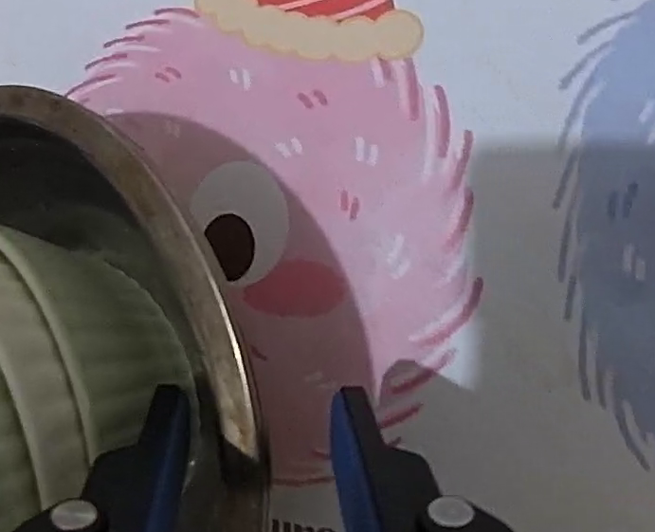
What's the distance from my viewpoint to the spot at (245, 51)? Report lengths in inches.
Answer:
6.5 in
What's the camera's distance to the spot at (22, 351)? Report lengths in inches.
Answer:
4.1 in
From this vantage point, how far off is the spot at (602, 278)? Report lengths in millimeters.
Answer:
132 mm
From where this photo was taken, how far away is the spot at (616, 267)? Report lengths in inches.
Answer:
5.1 in
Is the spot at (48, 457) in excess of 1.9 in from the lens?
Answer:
yes
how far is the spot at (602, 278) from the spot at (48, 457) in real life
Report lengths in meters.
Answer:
0.130 m
